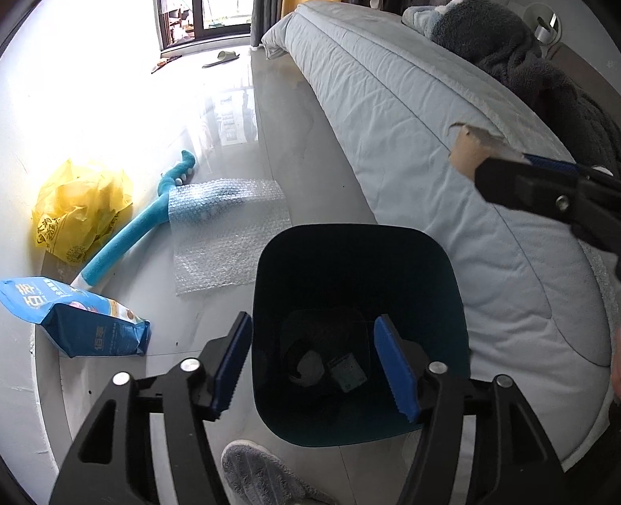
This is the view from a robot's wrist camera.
Question: Please report the distance between the lens and the blue foam stick at pixel 133,238. (Unit: cm) Return JSON.
Answer: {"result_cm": 49.2}

Question: whats closer to the camera the grey bed at pixel 415,128 or the white wad at pixel 310,359
Return JSON.
Answer: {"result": "grey bed"}

Question: distance camera the dark teal bin at pixel 434,293
(Unit: cm) Return JSON.
Answer: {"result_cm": 28.3}

Question: Estimate the camera's range to the small card at pixel 348,374. (Unit: cm) Return JSON.
Answer: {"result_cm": 43.1}

Question: Say how much deeper pixel 214,288 sits than pixel 488,408. (Unit: cm) Return JSON.
Answer: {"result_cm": 45.2}

Question: Distance from the dark teal bin at pixel 434,293 to the white wad at pixel 310,359? (Unit: cm) Return JSON.
Answer: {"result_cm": 26.6}

Question: Could you work out the distance between the blue foam stick at pixel 133,238 and the small card at pixel 348,374? (Unit: cm) Return JSON.
Answer: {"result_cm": 57.7}

